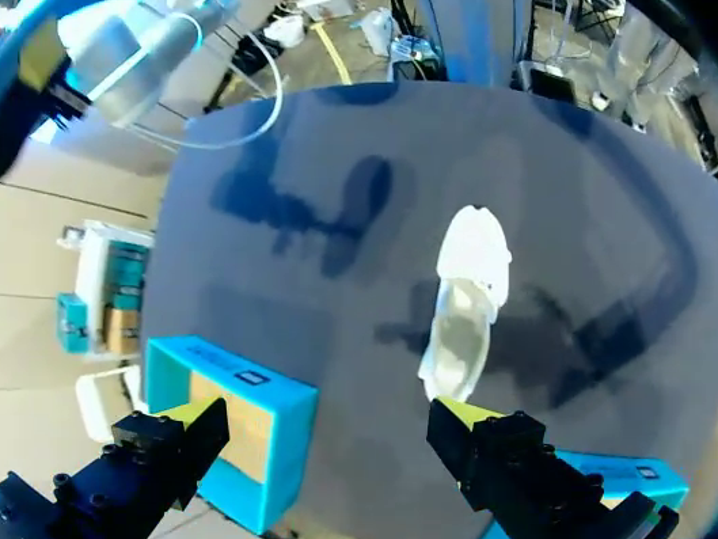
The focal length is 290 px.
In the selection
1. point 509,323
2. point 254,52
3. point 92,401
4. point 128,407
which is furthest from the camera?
point 128,407

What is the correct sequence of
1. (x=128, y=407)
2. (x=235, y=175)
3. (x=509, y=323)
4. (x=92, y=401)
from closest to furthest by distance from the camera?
(x=509, y=323)
(x=235, y=175)
(x=92, y=401)
(x=128, y=407)

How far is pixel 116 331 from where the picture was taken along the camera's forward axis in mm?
1221

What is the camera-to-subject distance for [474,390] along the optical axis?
1.324 ft

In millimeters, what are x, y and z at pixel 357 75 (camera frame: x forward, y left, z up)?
(1456, -24, 1180)

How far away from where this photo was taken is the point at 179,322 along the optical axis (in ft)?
2.111

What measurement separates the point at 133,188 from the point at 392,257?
6.639 feet

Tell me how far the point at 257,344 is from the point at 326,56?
194.0 cm

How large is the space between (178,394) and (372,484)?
509 mm

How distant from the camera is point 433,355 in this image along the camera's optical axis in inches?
14.02

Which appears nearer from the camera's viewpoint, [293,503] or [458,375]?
[458,375]

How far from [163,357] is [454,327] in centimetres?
60.1

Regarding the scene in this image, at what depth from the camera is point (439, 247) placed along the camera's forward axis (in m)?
0.456

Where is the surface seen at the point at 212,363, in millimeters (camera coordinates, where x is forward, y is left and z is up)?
(473, 276, -176)

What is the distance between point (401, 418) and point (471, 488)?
16.38 inches

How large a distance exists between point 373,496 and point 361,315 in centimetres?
35.6

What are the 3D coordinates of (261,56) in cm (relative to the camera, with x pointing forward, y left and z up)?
(168.9, 69.5, 168.7)

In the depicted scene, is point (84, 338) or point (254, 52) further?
point (254, 52)

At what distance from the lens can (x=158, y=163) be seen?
1630 mm

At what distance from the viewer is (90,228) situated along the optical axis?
111.4cm

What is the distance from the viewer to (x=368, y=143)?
1.715 feet

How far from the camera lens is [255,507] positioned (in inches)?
16.17

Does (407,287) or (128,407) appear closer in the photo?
(407,287)
